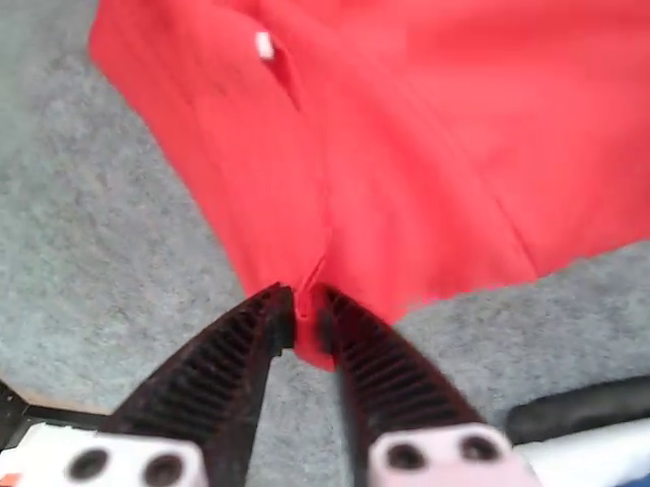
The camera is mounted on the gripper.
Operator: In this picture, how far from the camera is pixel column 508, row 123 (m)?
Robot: ~0.129 meters
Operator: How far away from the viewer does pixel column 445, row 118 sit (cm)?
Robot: ~12.9 centimeters
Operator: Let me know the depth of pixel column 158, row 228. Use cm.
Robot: ~16.8 centimeters
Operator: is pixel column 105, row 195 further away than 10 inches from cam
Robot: no
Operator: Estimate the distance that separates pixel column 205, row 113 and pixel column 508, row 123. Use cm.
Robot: ~8.5 centimeters
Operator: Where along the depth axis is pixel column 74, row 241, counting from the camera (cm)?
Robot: ~17.5 centimeters
